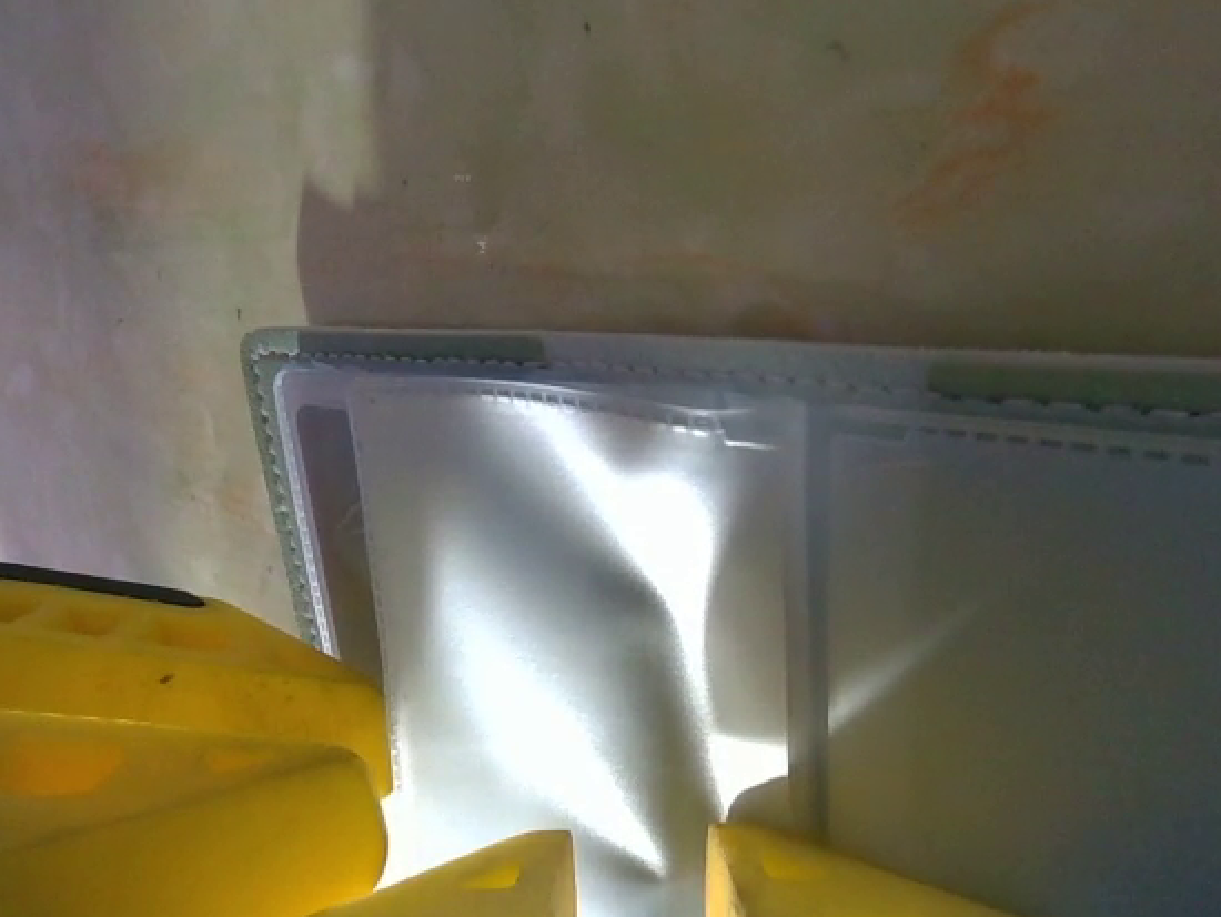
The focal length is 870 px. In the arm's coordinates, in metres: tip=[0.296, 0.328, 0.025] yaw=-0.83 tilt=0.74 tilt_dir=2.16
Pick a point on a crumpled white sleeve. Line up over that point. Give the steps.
Crumpled white sleeve: at (556, 638)
Spot straight below the gripper: (679, 840)
Error right in the picture: about -0.016 m
Error up in the picture: about 0.020 m
Picture right, in the arm's axes = (cos(yaw), sin(yaw)) = (cos(-0.83), sin(-0.83)) = (0.675, -0.738)
Picture up, in the arm's axes = (-sin(yaw), cos(yaw)) = (0.738, 0.675)
Move = error right * picture right + error up * picture up = -0.016 * (0.675, -0.738) + 0.020 * (0.738, 0.675) = (0.004, 0.025) m
Target = tip + move = (0.296, 0.328) + (0.004, 0.025) = (0.300, 0.353) m
Distance to move = sqrt(0.004^2 + 0.025^2) = 0.025 m
Lined up already (within 0.02 m)? 0.025 >= 0.02, so no
